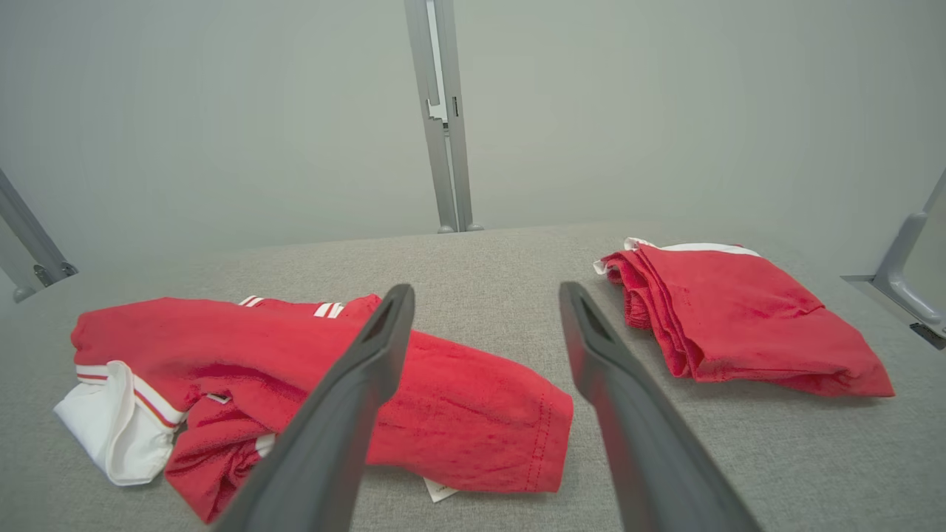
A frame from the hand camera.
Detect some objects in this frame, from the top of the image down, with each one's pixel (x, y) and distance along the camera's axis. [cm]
folded red cloth: [722, 313]; 27.6 cm
red garment: [459, 417]; 20.5 cm

